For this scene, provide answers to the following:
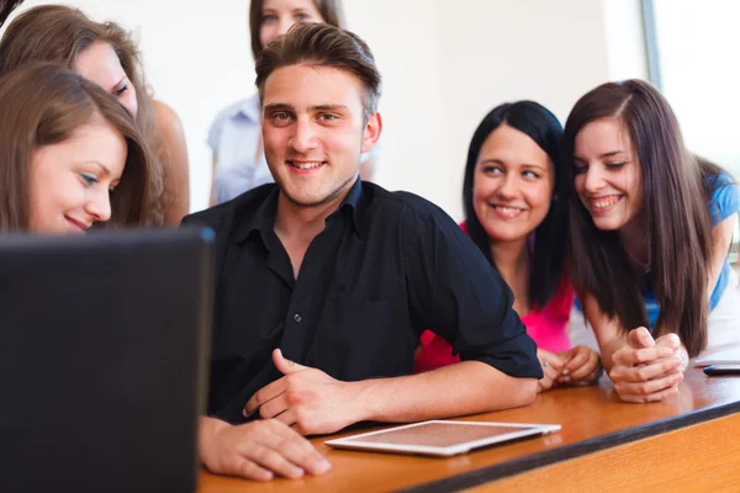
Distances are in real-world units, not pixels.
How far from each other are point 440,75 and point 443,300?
343 cm

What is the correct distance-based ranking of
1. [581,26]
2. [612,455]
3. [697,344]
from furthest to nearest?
[581,26], [697,344], [612,455]

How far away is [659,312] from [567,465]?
44.4 inches

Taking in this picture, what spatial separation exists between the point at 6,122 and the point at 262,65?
1.58 ft

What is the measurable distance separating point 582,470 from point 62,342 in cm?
71

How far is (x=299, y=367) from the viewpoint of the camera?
1.33m

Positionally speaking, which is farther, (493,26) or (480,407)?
(493,26)

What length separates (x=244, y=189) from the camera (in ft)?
8.15

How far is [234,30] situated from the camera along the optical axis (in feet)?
12.6

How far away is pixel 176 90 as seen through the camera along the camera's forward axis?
11.9 feet

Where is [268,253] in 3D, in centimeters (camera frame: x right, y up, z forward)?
(-19, -1, 160)

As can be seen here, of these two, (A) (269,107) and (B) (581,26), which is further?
(B) (581,26)

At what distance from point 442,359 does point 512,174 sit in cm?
51

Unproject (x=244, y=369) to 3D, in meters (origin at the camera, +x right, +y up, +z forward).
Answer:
(-0.22, -0.22, 1.53)

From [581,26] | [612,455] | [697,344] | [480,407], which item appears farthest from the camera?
[581,26]

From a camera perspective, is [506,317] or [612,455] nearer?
[612,455]

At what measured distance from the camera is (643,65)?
411 cm

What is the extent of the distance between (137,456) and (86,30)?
1599 mm

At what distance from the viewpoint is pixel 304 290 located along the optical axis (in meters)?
1.54

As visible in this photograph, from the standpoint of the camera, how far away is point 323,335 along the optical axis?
4.99ft

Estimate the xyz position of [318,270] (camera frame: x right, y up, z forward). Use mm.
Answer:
(-93, -44, 1565)

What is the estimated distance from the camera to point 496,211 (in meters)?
2.11

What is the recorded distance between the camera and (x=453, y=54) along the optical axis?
4.74 meters
